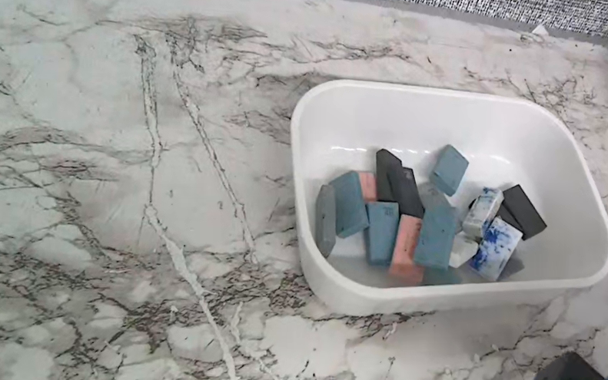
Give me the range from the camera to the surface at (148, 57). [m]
approximately 0.440 m
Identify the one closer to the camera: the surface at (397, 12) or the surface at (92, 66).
the surface at (92, 66)
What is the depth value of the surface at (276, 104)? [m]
approximately 0.440 m
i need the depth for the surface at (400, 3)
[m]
approximately 0.540 m
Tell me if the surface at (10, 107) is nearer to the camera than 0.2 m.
no
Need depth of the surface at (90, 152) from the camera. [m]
approximately 0.387 m
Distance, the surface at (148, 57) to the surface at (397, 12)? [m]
approximately 0.248 m
